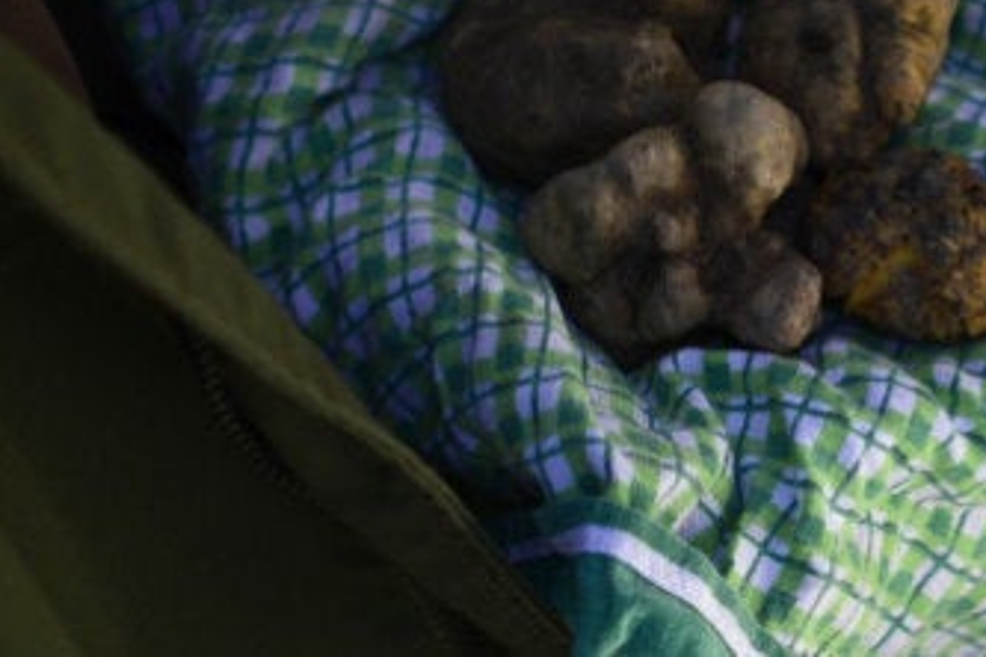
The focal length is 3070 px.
The cluster of truffles at <726, 146> sits 0.554 meters from the camera.
The small truffle at <682, 232> sits 0.557 meters from the camera.
Taking depth into account, the small truffle at <682, 232> and the cluster of truffles at <726, 146> are 0.018 meters apart.
A gripper closing on the small truffle at <682, 232> needs an opening of about 0.050 meters.
